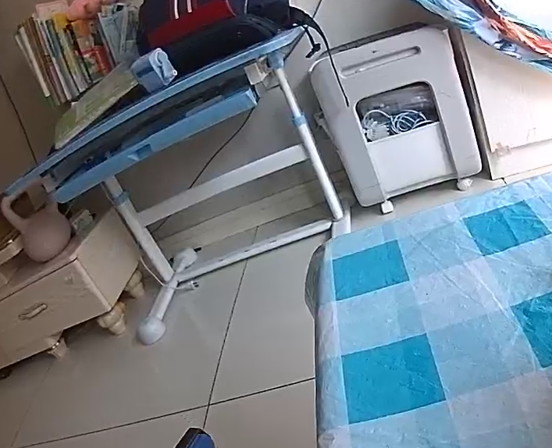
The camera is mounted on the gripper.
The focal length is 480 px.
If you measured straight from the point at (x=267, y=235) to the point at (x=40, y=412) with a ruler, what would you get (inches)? My estimate is 36.0 inches.
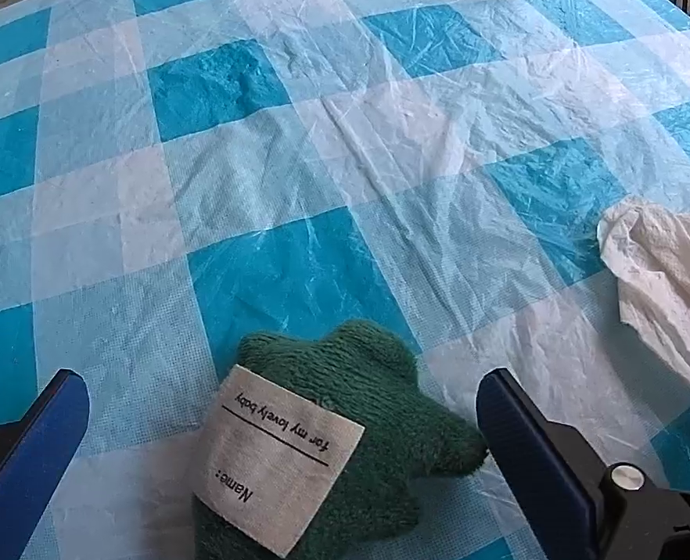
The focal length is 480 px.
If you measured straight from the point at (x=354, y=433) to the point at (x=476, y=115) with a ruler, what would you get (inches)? My estimate is 5.6 inches.
